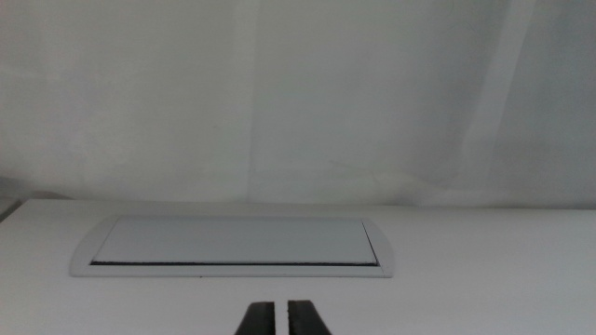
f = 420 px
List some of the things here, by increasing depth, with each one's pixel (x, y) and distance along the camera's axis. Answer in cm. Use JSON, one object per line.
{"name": "grey cable flap cover", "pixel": [125, 245], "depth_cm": 47.9}
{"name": "white fabric curtain", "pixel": [417, 102], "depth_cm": 54.7}

